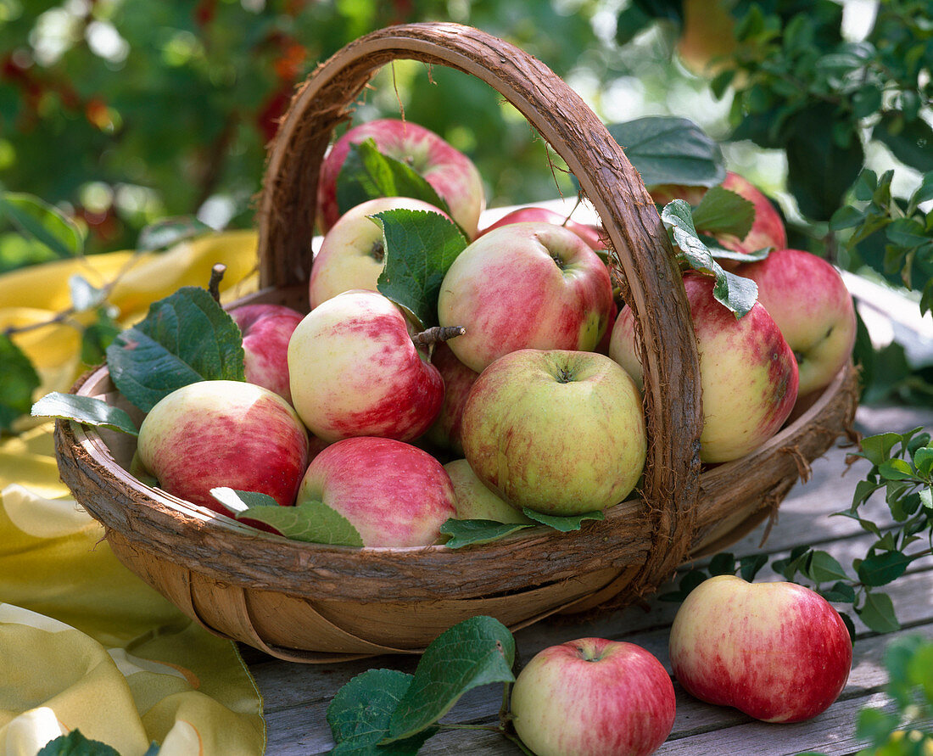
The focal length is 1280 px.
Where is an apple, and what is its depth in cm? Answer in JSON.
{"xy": [556, 431], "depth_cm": 50.3}
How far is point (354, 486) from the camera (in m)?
0.520
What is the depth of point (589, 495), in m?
0.508
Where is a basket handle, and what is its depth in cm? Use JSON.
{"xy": [598, 186], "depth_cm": 50.7}
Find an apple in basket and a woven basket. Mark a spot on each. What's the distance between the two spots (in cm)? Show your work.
Apple in basket: pixel (729, 371), depth ≈ 52.9 cm
Woven basket: pixel (510, 567), depth ≈ 50.0 cm
Difference in the image plane ≈ 12.0 cm
Depth difference = 52.9 - 50.0 = 2.9 cm
Total distance = √(difference in the image plane² + depth difference²) = √(12.0² + 2.9²) = 12.3 cm
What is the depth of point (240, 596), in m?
0.502
